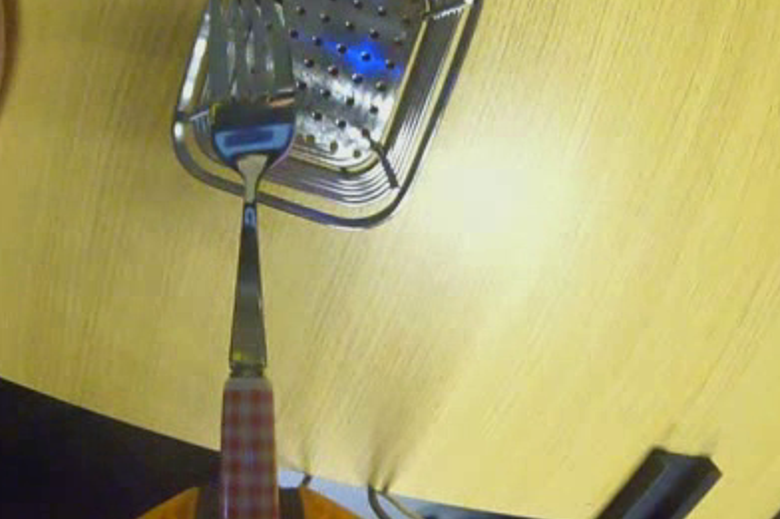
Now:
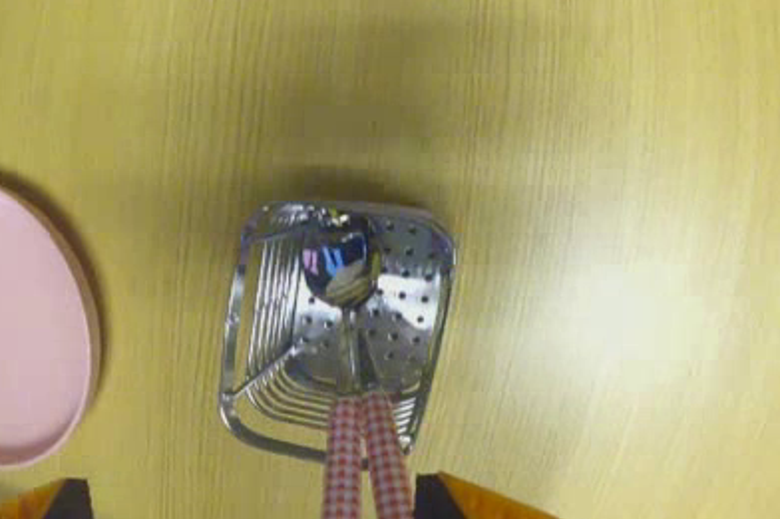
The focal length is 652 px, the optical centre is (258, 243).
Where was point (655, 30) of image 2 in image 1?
out of view
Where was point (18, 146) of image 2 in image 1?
out of view
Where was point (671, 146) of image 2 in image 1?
out of view
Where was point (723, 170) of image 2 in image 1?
[700, 20]
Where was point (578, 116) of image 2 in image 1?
out of view
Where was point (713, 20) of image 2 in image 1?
out of view
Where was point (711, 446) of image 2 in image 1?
[642, 290]
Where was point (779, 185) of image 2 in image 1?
[748, 51]
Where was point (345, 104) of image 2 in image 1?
out of view
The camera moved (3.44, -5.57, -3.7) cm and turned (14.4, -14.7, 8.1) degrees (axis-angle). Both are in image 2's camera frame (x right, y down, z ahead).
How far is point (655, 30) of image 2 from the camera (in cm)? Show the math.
Match in image 1: out of view, so can't triangulate
Depth by eye ≈ 24.3 cm
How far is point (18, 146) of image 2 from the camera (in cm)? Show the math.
Match in image 1: out of view, so can't triangulate
Depth by eye ≈ 38.0 cm
